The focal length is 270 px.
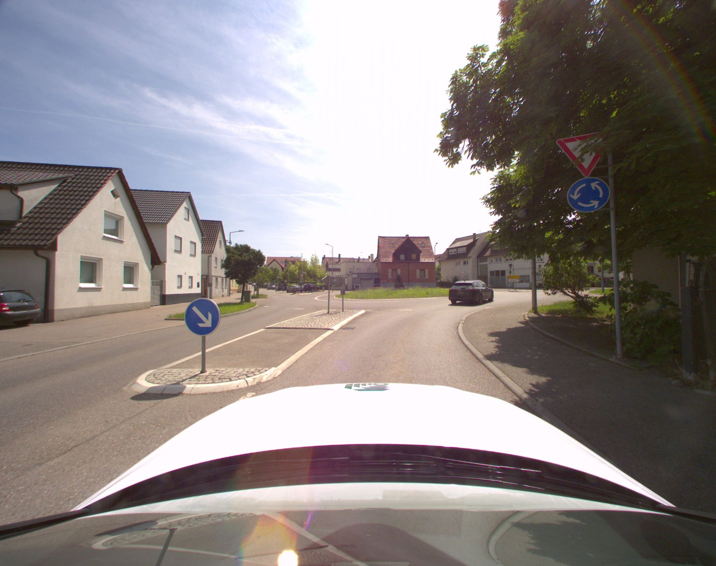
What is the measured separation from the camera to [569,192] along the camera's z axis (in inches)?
185

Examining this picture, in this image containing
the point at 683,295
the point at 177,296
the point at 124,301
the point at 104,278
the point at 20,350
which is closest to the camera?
the point at 683,295

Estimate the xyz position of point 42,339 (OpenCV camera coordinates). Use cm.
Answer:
(-882, 159, 737)

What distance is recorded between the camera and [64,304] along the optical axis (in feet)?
37.3

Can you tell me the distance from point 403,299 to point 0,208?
2117cm

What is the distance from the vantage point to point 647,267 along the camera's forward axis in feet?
25.1

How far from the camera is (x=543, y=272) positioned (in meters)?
10.0

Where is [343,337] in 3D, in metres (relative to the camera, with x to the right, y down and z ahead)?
(-0.54, 1.51, 7.34)

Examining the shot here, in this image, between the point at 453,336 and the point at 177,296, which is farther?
the point at 177,296

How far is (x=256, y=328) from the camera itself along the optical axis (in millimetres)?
9156

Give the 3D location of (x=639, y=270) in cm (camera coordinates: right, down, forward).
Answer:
(815, -33, 789)

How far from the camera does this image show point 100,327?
937cm

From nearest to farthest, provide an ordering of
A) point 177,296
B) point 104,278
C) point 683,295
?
point 683,295, point 104,278, point 177,296

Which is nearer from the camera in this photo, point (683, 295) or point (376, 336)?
point (683, 295)

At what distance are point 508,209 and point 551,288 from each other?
4258 mm

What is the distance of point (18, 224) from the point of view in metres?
11.0

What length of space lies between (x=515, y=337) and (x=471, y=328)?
1608mm

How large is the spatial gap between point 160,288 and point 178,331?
1347cm

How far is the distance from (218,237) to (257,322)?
24.9 metres

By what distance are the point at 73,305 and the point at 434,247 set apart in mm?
42509

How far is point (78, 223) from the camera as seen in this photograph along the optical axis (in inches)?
473

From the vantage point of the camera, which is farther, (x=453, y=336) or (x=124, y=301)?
(x=124, y=301)

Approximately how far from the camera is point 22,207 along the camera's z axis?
11.1m
